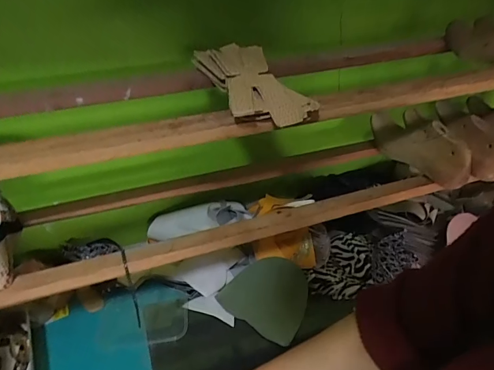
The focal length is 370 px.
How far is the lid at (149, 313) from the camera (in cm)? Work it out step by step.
Opposite edges: (106, 300), (188, 300)
Actual span ≈ 16.1 cm
Span in pixels = 188 - 106 = 82 px
Distance from the camera = focal length * actual span / span in pixels = 370 * 16.1 / 82 = 72.6 cm
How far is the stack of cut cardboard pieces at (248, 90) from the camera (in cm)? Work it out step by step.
Opposite edges: (193, 53), (319, 107)
Actual span ≈ 19.3 cm
Span in pixels = sqrt((319 - 193)^2 + (107 - 53)^2) = 137 px
Distance from the camera = focal length * actual span / span in pixels = 370 * 19.3 / 137 = 52.1 cm
